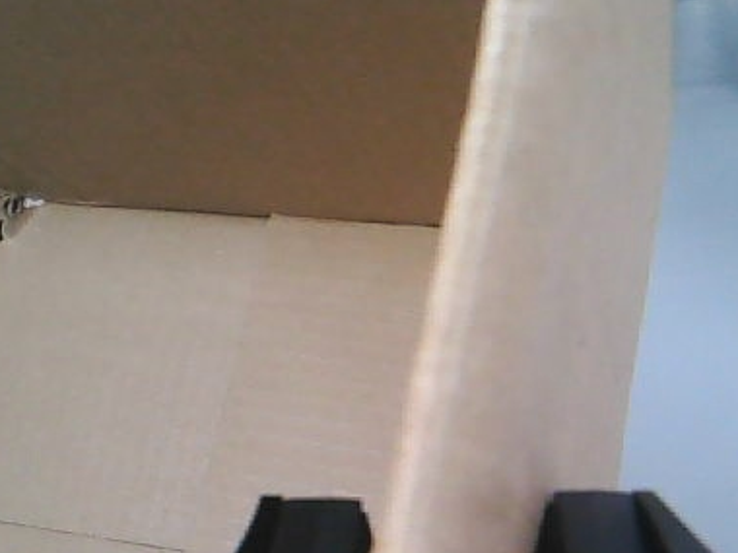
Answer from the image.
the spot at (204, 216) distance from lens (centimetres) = 39.2
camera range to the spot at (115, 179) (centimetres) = 37.5
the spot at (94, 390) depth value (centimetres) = 37.8
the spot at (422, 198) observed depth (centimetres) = 33.3
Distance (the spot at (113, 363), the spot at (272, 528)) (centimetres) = 28.7
